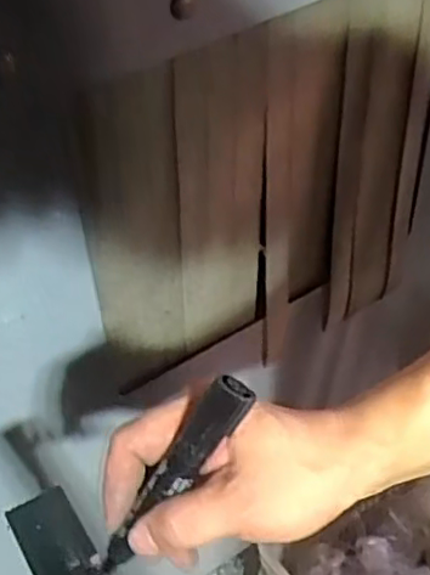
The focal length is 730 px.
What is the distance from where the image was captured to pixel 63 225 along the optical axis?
58.8 centimetres

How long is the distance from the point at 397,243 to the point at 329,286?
106mm

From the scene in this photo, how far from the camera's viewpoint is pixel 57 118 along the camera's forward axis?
0.53 meters

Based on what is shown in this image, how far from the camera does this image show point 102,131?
0.57m

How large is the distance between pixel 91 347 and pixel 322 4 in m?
0.35

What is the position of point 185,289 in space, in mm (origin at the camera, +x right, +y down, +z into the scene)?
(-30, 3, 732)

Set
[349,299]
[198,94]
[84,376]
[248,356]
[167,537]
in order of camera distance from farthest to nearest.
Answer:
[349,299] > [248,356] > [84,376] > [198,94] > [167,537]

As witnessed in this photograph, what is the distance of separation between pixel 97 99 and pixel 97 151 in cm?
4.1

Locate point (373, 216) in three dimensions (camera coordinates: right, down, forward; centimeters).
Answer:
(18.2, -8.0, 86.0)

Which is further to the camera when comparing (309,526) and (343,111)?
(343,111)

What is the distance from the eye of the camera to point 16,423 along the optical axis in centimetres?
67.2

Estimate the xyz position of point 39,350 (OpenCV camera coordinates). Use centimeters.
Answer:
(-15.5, 5.6, 63.6)

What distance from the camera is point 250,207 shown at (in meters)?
0.72

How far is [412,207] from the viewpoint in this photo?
896mm

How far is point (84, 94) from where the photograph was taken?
535 mm

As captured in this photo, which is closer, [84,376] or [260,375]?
[84,376]

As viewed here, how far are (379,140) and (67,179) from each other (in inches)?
14.84

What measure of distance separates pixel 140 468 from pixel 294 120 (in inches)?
16.84

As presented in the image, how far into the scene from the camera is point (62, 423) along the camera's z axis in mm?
707

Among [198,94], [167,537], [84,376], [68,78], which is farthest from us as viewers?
[84,376]

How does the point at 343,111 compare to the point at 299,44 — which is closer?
the point at 299,44

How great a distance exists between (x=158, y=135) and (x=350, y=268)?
14.23 inches

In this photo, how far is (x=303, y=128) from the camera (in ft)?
2.31
